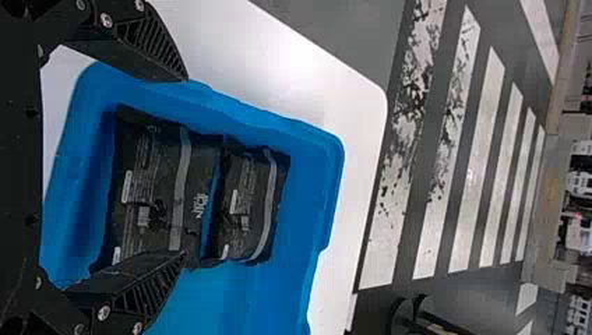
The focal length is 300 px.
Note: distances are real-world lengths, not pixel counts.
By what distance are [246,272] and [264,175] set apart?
0.422 ft

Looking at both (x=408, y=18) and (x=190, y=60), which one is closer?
(x=190, y=60)

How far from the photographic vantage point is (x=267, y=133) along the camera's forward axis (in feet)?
0.968

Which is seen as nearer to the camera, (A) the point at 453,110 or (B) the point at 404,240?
(B) the point at 404,240

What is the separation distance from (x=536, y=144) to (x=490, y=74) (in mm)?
2738

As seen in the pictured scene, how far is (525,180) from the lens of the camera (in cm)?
462.3

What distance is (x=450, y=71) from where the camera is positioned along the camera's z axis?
2.396 metres

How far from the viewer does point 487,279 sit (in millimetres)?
3813

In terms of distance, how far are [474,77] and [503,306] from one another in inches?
147.06

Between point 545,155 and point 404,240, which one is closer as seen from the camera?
point 404,240

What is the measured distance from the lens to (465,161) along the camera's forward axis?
283.6 cm

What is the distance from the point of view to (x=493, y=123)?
3267 millimetres

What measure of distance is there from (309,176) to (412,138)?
196.3 cm

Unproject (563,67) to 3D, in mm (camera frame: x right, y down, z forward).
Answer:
(4611, -1709, 5171)

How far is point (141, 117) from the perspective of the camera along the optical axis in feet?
0.795

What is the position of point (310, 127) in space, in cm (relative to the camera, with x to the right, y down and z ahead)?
(1.4, -3.7, 29.0)

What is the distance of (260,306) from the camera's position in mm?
346

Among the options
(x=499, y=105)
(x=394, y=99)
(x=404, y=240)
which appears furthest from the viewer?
(x=499, y=105)

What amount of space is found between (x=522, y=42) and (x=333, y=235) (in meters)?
4.532

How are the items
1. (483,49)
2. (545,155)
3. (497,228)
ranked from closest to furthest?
(483,49)
(497,228)
(545,155)

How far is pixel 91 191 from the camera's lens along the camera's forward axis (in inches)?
9.52

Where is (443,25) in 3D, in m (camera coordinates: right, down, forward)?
(1.097, -1.051, 2.236)

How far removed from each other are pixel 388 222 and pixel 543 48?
4.350 m
